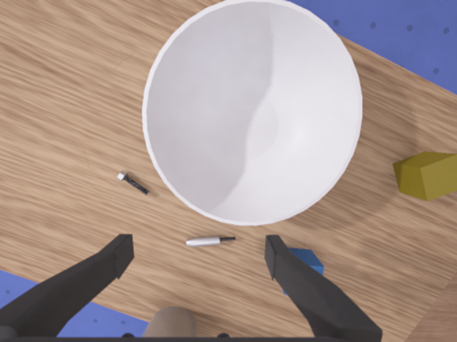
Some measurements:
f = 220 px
### What's the z-distance of the bowl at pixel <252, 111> from the camera (inches)? Roughly is fine.
9

### What's the z-distance of the bolt from the camera (inches)? Roughly is fine.
9

### What's the z-distance of the plug from the camera (inches)? Roughly is fine.
10

### What's the z-distance of the spot at pixel <295, 88> from the camera (inches)? Roughly is fine.
8

### What's the z-distance of the block @ <429, 174> from the camera (inches)? Roughly is fine.
8

### What's the z-distance of the spot at pixel <11, 292> from the camera (inches)? Roughly is fine.
11

### what move, relative to the hand itself, reaches the spot at pixel <0, 82>
(Unit: inches) Roughly is fine. Count left and up and forward as positive.
8, 5, 3

